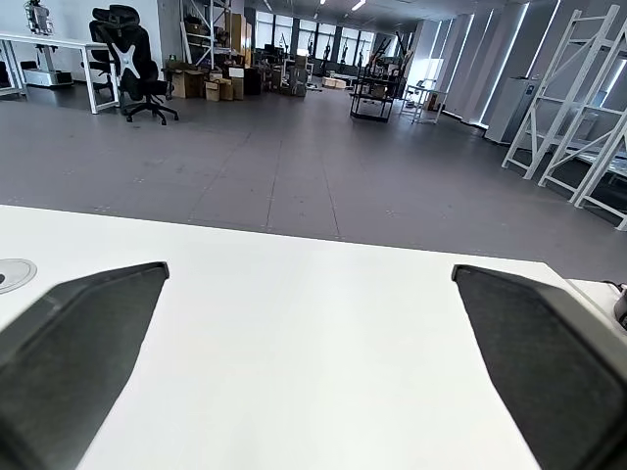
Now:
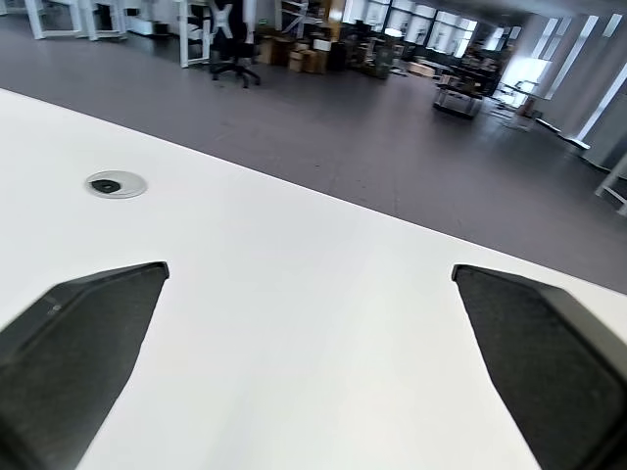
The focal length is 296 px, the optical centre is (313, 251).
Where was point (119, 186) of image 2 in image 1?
[3, 278]
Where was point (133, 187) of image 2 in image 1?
[18, 276]
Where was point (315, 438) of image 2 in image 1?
out of view
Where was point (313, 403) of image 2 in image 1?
out of view
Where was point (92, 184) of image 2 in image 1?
out of view
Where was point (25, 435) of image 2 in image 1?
on the gripper
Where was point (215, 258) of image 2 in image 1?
hidden
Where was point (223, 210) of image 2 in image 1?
hidden
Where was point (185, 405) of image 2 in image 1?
out of view
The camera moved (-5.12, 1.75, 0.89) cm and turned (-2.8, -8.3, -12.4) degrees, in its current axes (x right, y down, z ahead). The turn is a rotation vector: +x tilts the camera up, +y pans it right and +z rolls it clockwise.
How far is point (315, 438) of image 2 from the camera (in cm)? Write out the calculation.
In image 1: out of view, so can't triangulate
Depth ≈ 18.5 cm
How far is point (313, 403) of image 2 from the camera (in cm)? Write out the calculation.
In image 1: out of view, so can't triangulate
Depth ≈ 20.1 cm
